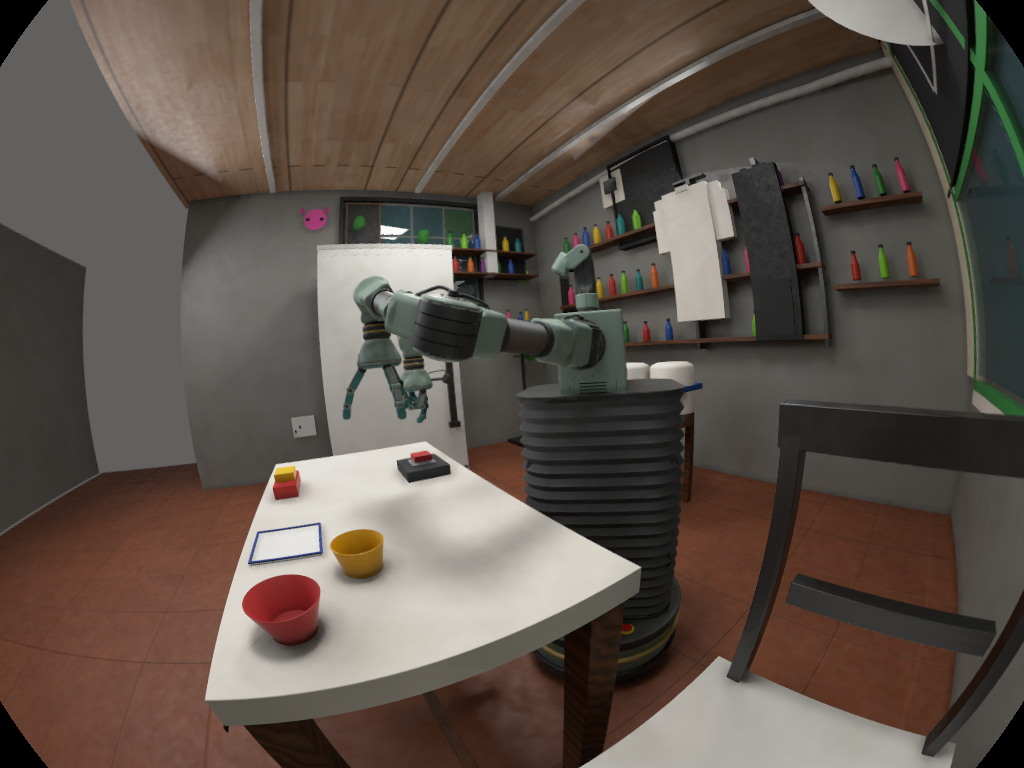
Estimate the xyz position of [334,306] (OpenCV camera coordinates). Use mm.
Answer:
(-1408, -615, 2601)

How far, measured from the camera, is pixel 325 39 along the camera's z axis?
1.197m

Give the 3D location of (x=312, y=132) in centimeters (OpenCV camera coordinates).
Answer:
(-159.0, -200.5, 209.7)

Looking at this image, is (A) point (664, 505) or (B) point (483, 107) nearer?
(A) point (664, 505)

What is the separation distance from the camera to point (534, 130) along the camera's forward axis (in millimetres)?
2597

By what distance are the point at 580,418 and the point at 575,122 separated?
9.208 ft

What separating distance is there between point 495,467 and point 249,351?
105.53 inches

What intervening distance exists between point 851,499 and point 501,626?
2597 mm

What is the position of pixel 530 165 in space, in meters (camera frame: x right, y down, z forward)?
(0.190, -2.241, 3.260)

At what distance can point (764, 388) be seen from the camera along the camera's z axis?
86.08 inches

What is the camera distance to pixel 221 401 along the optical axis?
2.746m

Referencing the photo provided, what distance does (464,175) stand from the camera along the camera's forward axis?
337.7 cm

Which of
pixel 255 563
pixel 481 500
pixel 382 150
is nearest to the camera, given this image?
pixel 255 563

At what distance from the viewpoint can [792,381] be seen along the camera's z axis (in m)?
1.984

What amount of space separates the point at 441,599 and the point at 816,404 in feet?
1.828

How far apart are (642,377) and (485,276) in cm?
247.4

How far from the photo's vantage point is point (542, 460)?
916 millimetres

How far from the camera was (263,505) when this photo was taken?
2.418 feet

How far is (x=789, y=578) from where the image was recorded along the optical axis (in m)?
1.132

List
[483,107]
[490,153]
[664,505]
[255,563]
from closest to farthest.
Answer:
[255,563], [664,505], [483,107], [490,153]

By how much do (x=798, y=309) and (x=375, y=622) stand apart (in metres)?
2.530

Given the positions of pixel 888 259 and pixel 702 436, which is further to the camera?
pixel 702 436

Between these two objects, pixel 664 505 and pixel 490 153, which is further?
pixel 490 153
